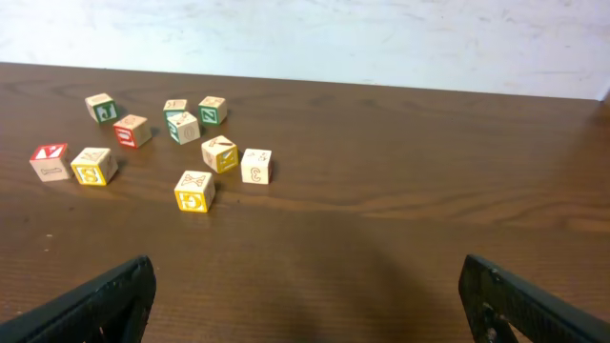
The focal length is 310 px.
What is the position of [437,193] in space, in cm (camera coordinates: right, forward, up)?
(15.7, 35.8, -2.8)

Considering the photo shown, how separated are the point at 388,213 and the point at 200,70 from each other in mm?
454

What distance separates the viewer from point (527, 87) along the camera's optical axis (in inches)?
22.88

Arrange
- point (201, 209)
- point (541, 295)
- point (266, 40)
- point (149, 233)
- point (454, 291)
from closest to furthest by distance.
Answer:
point (541, 295), point (454, 291), point (149, 233), point (201, 209), point (266, 40)

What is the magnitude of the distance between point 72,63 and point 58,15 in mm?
86

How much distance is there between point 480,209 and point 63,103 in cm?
61.4

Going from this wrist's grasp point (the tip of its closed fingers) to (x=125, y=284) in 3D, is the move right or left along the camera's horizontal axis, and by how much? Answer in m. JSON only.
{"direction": "left", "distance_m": 0.045}

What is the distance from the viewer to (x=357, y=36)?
0.540m

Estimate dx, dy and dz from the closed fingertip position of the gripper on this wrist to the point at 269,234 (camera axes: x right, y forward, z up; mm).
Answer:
(-32, 207, -28)

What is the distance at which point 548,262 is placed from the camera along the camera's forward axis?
290 millimetres

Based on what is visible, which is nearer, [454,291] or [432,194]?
[454,291]

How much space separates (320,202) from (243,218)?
0.277 ft

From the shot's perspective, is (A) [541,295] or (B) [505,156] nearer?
(A) [541,295]

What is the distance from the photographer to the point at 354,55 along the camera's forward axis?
56.1cm

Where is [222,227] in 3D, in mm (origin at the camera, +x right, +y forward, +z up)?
(-79, 307, -57)

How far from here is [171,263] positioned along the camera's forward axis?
27.2 cm

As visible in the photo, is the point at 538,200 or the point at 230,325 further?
the point at 538,200

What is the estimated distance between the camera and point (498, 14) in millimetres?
508

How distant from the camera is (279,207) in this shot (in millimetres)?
332

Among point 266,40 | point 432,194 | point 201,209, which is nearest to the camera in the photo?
point 201,209

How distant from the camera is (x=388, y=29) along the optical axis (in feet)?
1.740

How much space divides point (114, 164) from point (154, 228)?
0.113 metres

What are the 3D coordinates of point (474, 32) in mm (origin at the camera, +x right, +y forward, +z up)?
(296, 527, 236)

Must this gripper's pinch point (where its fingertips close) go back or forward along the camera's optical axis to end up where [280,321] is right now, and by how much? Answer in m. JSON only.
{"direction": "forward", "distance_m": 0.142}

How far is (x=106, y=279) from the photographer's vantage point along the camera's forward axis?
0.243ft

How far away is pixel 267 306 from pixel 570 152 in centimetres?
47.3

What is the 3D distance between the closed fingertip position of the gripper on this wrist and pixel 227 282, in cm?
18.8
